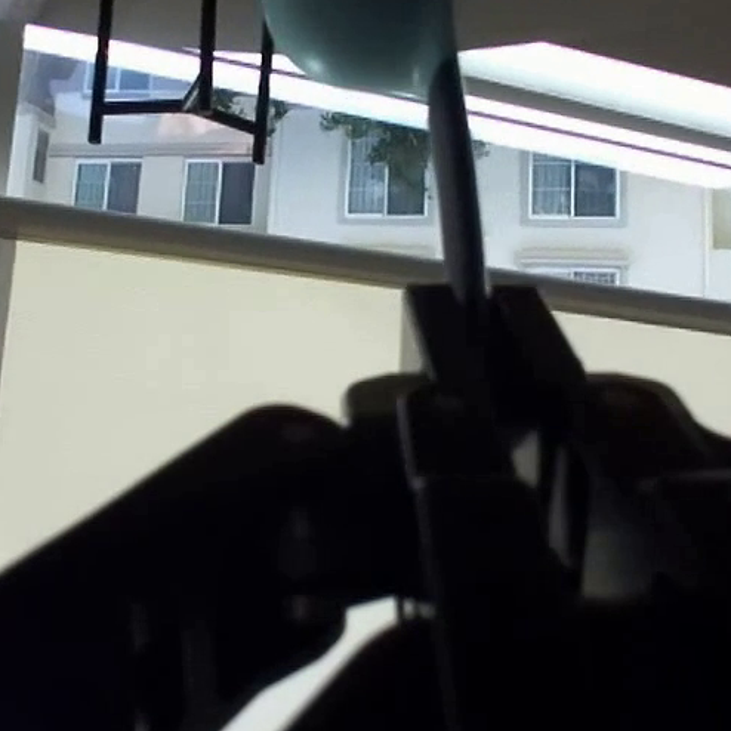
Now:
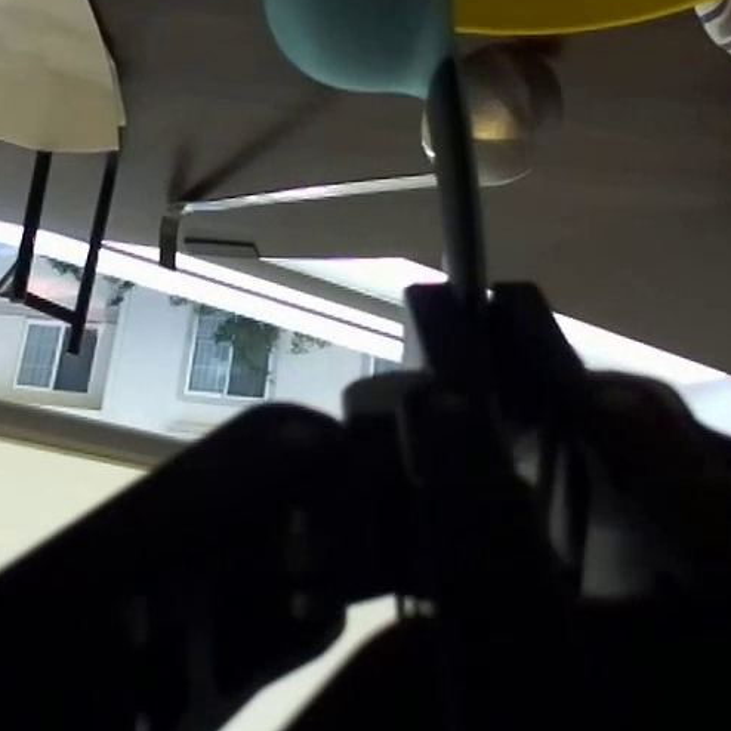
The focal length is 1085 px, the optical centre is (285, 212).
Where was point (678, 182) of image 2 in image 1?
out of view
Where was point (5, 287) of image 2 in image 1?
[189, 103]
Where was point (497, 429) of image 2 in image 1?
on the gripper
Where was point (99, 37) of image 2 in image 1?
out of view
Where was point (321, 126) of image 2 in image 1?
out of view
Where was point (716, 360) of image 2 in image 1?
out of view
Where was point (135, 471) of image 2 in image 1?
[318, 281]
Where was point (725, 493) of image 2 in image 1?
on the gripper
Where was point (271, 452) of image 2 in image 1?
on the gripper
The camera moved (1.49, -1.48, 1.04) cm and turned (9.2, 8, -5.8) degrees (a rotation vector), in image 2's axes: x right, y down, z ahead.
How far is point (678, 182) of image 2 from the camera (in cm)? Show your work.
Match in image 1: out of view, so can't triangulate
Depth ≈ 60.5 cm
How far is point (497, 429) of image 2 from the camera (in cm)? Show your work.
Match in image 1: it moves with the camera, so can't triangulate
Depth ≈ 12.0 cm
